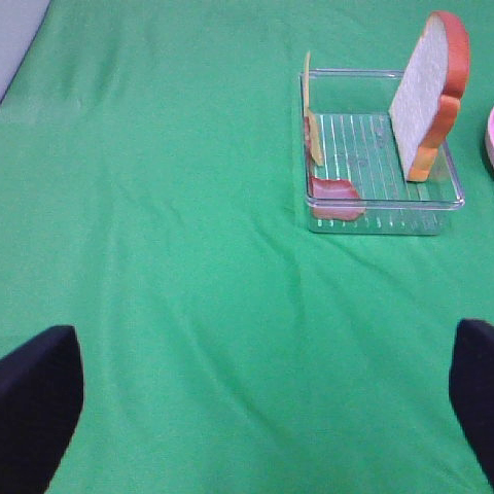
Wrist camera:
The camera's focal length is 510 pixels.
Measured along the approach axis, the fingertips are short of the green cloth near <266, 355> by 8.8 in.
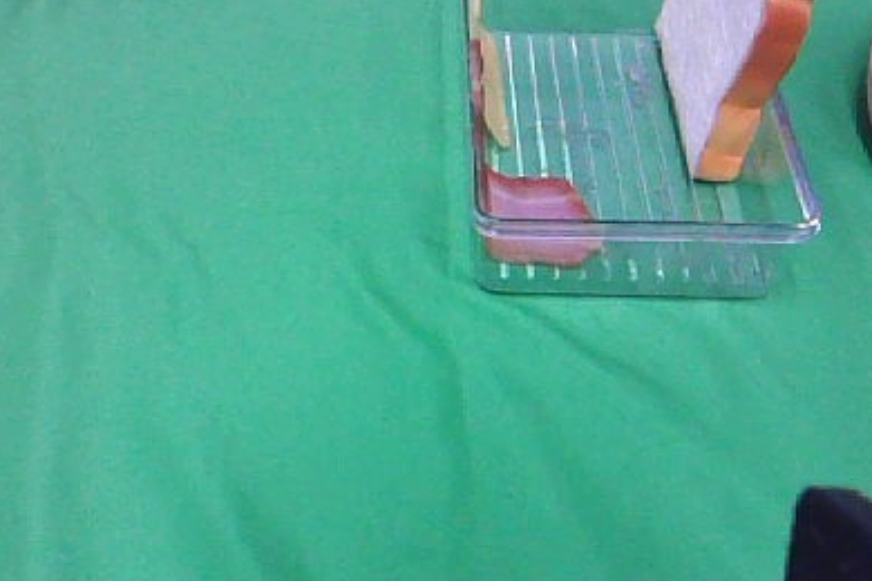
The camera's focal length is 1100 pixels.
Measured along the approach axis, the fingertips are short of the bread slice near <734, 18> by 14.5 in.
